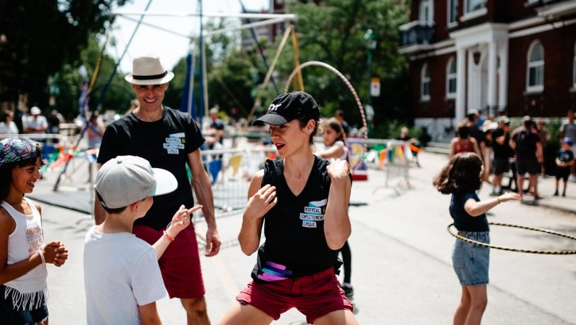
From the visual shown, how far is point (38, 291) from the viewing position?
3460 millimetres

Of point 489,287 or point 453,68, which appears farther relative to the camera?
point 453,68

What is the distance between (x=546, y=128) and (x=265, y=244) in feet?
69.1

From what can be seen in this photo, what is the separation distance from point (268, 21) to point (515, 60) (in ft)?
60.0

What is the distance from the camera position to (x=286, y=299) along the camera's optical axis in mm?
3436

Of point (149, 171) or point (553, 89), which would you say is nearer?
point (149, 171)

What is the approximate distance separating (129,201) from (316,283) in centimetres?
118

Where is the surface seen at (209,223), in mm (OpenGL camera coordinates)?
(-581, -450, -4598)

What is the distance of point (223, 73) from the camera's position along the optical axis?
7282 centimetres

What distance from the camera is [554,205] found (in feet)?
47.7

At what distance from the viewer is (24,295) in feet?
11.1

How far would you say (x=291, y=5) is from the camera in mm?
40865

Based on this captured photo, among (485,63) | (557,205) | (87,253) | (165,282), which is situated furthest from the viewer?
(485,63)

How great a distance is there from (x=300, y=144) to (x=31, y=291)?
1.70m

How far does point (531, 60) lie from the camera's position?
28296 mm

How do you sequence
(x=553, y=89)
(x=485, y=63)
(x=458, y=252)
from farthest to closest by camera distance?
(x=485, y=63) > (x=553, y=89) > (x=458, y=252)

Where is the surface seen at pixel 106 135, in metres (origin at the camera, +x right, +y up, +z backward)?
(-1.28, 0.19, -4.35)

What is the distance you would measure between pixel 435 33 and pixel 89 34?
68.1 ft

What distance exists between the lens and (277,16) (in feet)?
46.9

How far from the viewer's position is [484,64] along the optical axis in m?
32.5

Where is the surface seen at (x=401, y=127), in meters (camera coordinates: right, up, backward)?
(6.46, 2.02, -35.81)

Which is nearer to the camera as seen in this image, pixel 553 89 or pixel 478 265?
pixel 478 265

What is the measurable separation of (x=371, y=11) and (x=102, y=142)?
36.7 m
